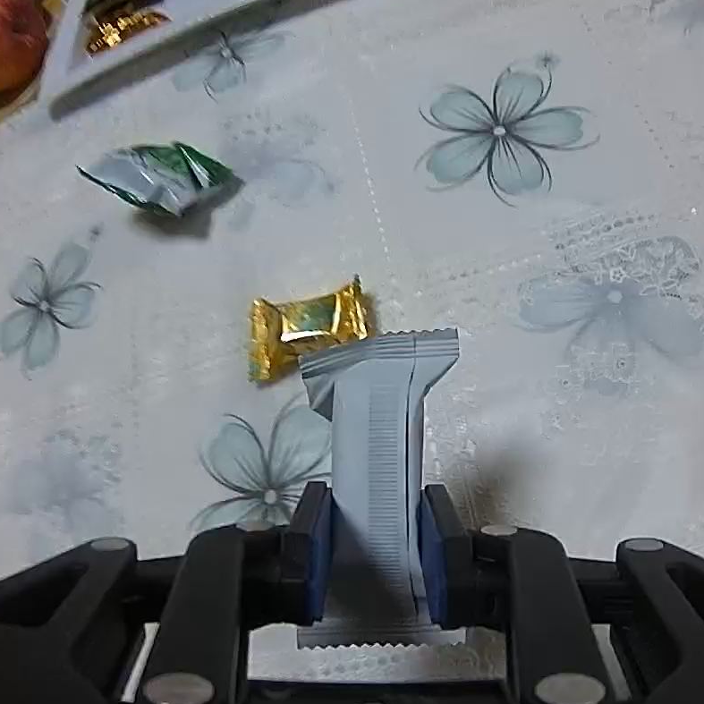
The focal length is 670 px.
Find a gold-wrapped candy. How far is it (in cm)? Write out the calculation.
Pixel: (309, 325)
Opposite edges: (250, 342), (369, 316)
Size in the image = sqrt((369 - 250)^2 + (342 - 316)^2) = 122 px
Real size ≈ 4.9 cm
Depth = focal length * real size / size in the image = 670 * 4.9 / 122 = 26.9 cm
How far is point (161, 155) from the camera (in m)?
0.30
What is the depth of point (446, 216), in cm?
27.3
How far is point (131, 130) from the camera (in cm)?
35.9
